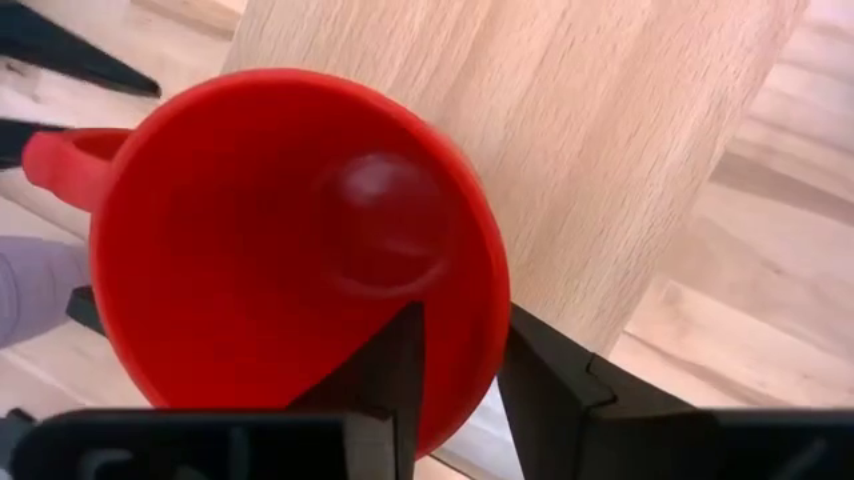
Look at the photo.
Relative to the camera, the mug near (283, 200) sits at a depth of 14 cm.
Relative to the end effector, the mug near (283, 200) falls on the left.
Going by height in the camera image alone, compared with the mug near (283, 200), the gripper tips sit lower.
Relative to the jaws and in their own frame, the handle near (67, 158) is 10 cm to the left, 4 cm up and 1 cm forward.
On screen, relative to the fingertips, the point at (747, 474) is lower.
